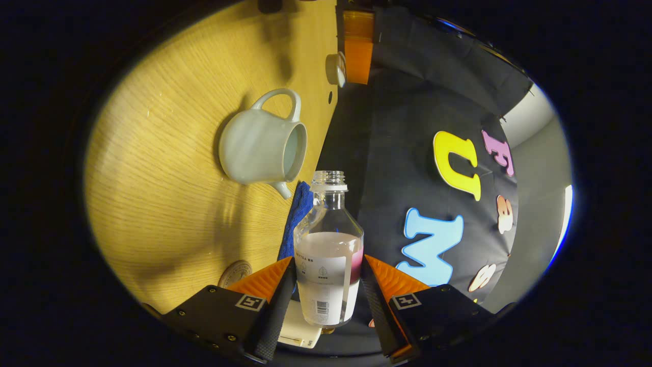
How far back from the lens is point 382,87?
The depth is 62.4 centimetres.
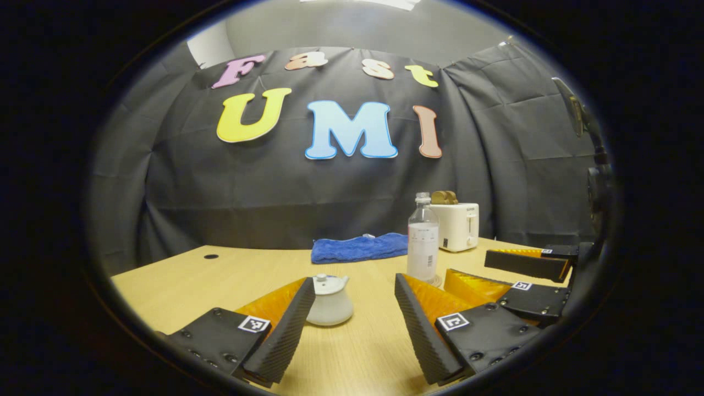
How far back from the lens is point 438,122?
The depth is 81.0 centimetres.
